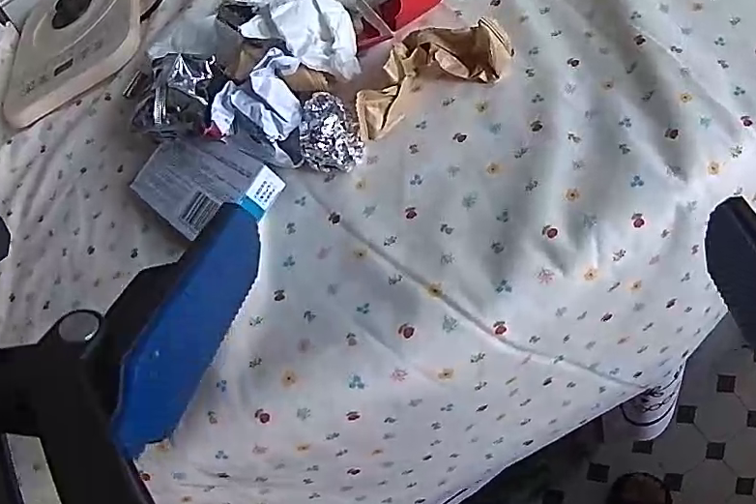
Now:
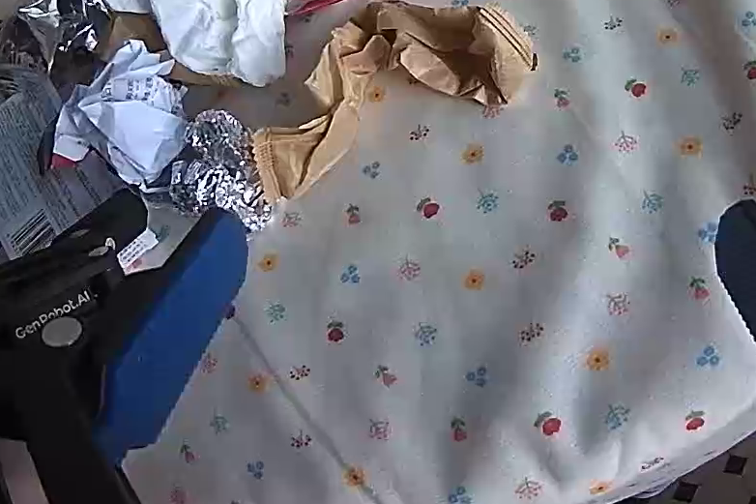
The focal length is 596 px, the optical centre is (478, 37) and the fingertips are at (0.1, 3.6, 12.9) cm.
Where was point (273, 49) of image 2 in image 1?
[354, 58]
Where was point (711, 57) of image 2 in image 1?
[615, 39]
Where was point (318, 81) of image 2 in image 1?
[390, 68]
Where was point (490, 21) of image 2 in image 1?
[487, 29]
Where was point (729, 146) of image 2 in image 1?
[630, 80]
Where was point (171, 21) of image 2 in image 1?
[292, 38]
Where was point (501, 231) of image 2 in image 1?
[505, 141]
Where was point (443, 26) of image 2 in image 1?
[455, 40]
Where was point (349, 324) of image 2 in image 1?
[419, 206]
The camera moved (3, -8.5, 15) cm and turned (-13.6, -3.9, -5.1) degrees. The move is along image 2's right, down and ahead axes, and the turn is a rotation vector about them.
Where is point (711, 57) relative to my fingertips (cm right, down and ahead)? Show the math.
In image 1: (615, 39)
Lens distortion: small
Without the rotation = (615, 39) rotated by (13.6, 3.9, 5.1) degrees = (668, -91)
Disparity in y = -91 − 57 = -148 px
Pixels from centre = -91 − 37 = -128 px
Depth = (focal length × move down − pixels from centre × move ahead) ÷ disparity = (596 × (-8.5) − (-128) × 15) ÷ (-148) = (-5066 − (-1920)) ÷ (-148) = -3146 ÷ (-148) = 21.3 cm
Right of the camera ≈ 8.8 cm
Down from the camera ≈ 0.8 cm
Offset = (right, down, depth) − fingertips = (8.8, 0.8, 21.3) − (0.1, 3.6, 12.9) = (8.7, -2.8, 8.4) cm
Between the fingers? no
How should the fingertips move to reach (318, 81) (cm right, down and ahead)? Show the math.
In image 1: (390, 68)
Lens distortion: small
Without the rotation = (390, 68) rotated by (13.6, 3.9, 5.1) degrees = (434, -81)
Disparity in y = -81 − 81 = -162 px
Pixels from centre = -81 − 37 = -118 px
Depth = (focal length × move down − pixels from centre × move ahead) ÷ disparity = (596 × (-8.5) − (-118) × 15) ÷ (-162) = (-5066 − (-1770)) ÷ (-162) = -3296 ÷ (-162) = 20.3 cm
Right of the camera ≈ -5.6 cm
Down from the camera ≈ 1.6 cm
Offset = (right, down, depth) − fingertips = (-5.6, 1.6, 20.3) − (0.1, 3.6, 12.9) = (-5.7, -2.0, 7.4) cm
Between the fingers? no
